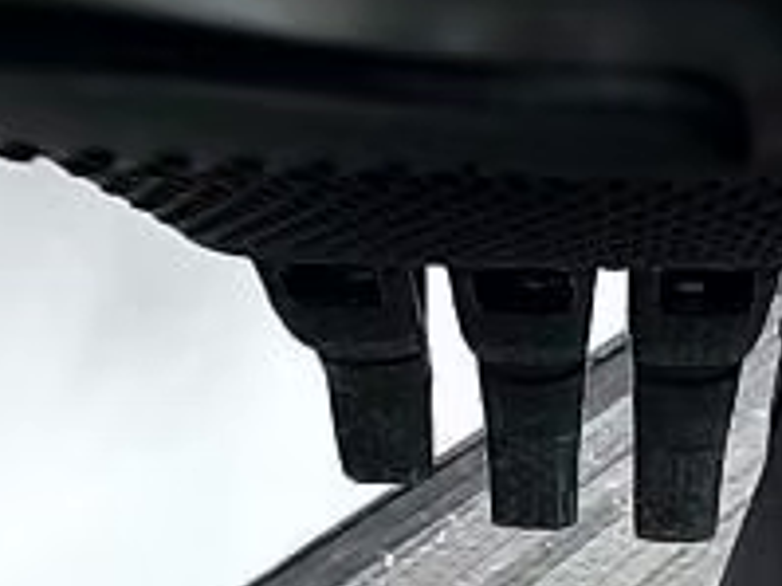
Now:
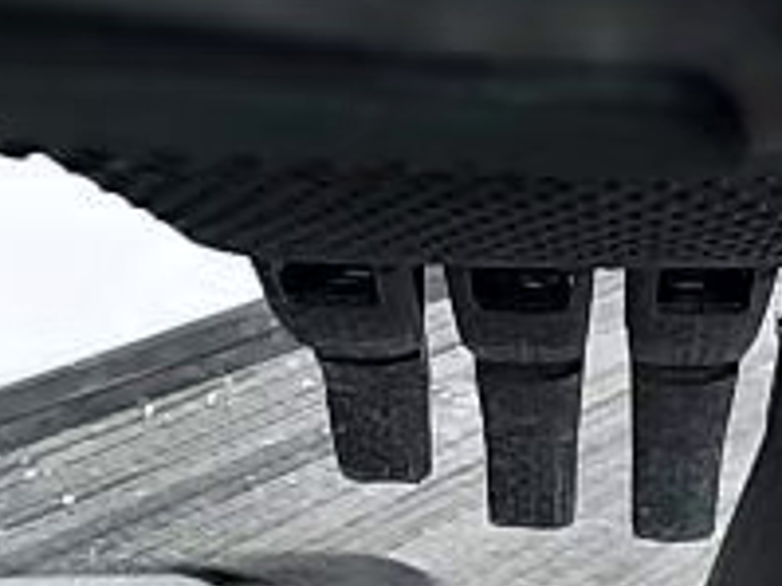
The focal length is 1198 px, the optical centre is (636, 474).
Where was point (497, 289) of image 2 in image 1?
on the gripper
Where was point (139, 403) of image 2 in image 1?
[381, 556]
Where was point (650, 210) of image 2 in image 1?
on the gripper
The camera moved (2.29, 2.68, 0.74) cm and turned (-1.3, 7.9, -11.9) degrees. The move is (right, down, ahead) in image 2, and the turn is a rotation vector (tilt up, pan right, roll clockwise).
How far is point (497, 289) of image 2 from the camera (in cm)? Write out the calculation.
Same point in image 1: it moves with the camera, so can't triangulate
Depth by eye ≈ 13.6 cm
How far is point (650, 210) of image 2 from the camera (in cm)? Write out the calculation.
Same point in image 1: it moves with the camera, so can't triangulate
Depth by eye ≈ 8.1 cm
